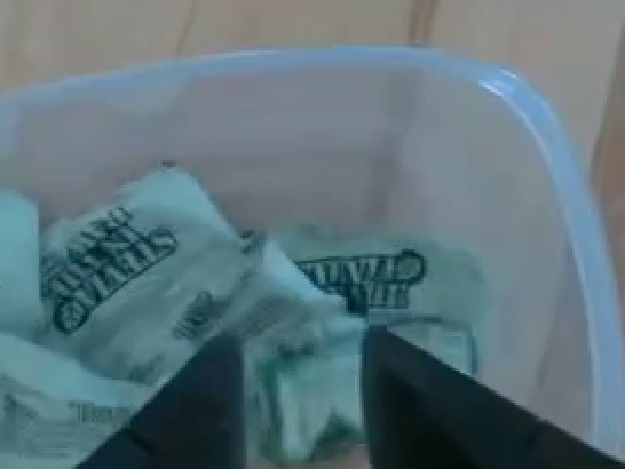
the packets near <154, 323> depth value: 6 inches
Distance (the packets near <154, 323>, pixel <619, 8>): 5 inches
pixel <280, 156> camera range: 6 inches
